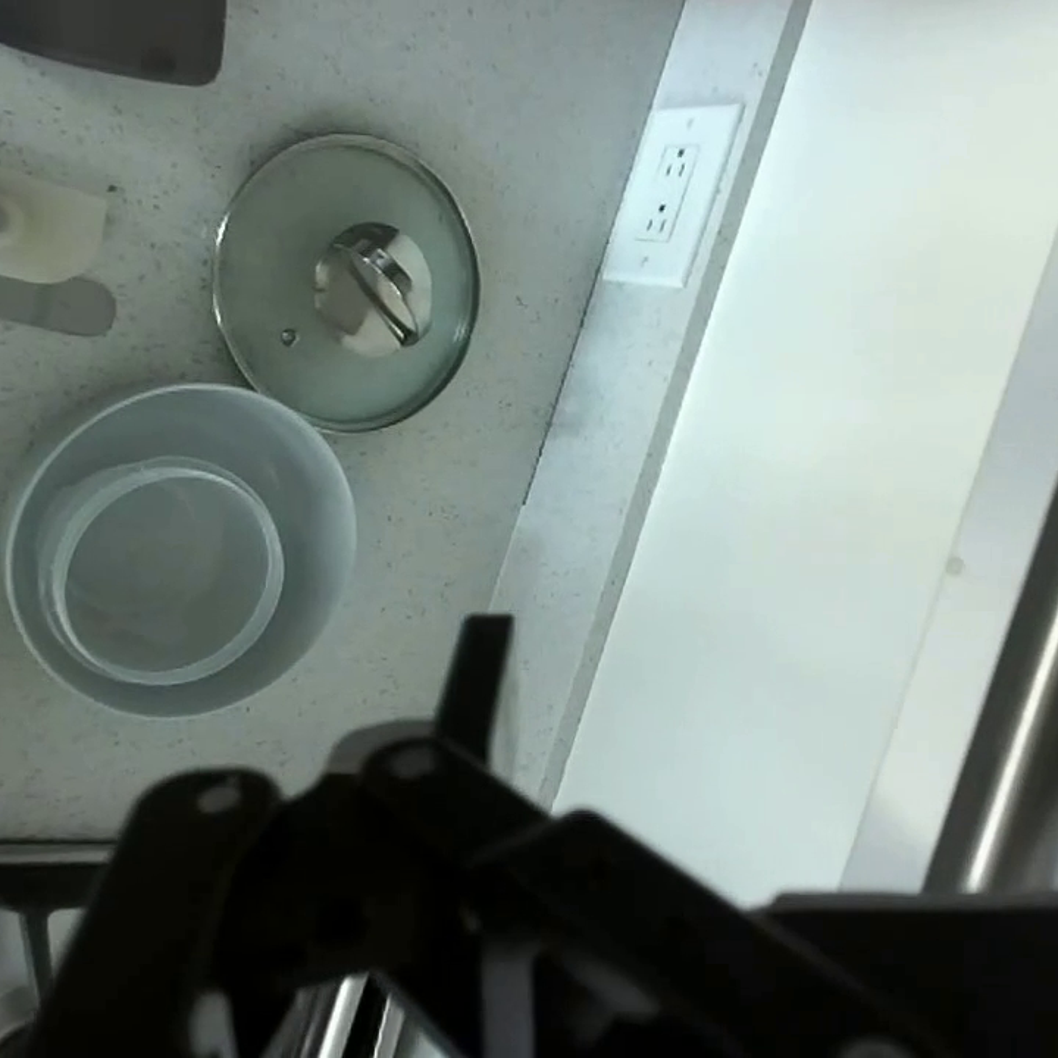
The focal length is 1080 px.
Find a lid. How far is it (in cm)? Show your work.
Position in the image: (343, 240)
Edges: (230, 208), (464, 351)
Span in pixels = √((464 − 230)² + (351 − 208)²) = 274 px
Actual span ≈ 16.8 cm
Depth = focal length × actual span ÷ span in pixels = 1080 × 16.8 ÷ 274 = 66.2 cm
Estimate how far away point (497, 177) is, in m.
0.705
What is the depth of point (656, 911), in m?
0.086
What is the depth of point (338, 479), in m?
0.602
